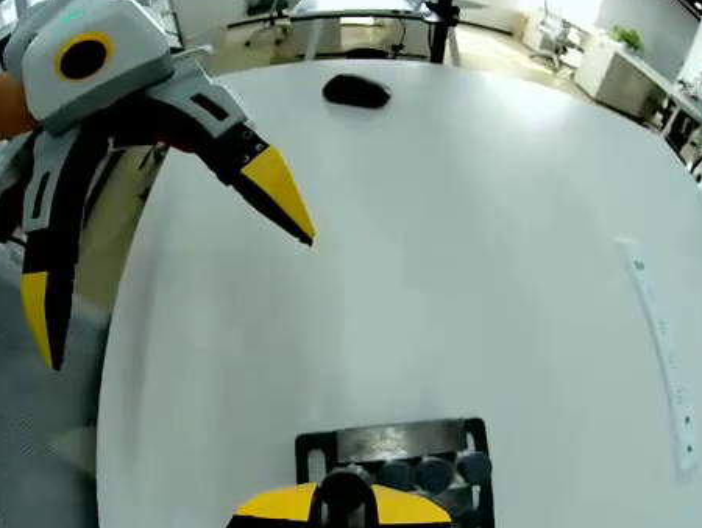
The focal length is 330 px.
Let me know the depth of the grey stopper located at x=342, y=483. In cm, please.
10.5 cm.

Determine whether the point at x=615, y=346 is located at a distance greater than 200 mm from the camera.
Yes.

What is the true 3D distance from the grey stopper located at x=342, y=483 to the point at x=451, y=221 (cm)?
26.9 cm.

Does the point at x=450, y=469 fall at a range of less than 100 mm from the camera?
No.

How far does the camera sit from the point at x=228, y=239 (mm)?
301 mm.

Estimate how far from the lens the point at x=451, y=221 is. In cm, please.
31.9 cm.

